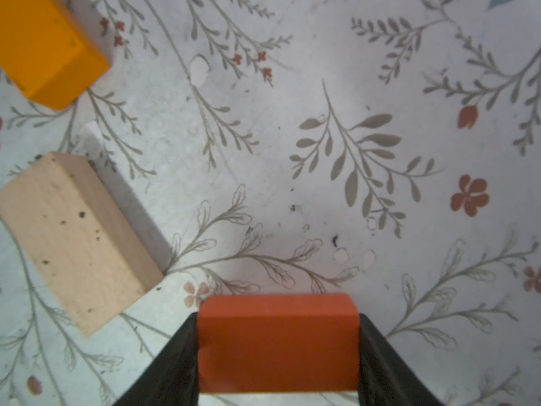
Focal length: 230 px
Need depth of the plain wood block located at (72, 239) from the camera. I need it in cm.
8.5 centimetres
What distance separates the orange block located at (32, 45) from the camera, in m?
0.082 metres
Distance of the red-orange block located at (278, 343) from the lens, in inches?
3.2 inches
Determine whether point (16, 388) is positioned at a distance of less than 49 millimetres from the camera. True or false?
false
